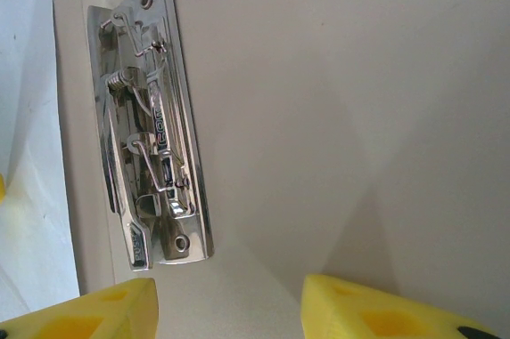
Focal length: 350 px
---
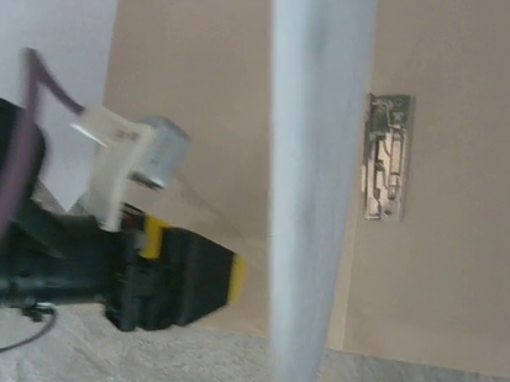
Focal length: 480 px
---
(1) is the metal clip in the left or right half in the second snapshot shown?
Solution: right
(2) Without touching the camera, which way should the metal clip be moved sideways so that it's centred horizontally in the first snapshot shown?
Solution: right
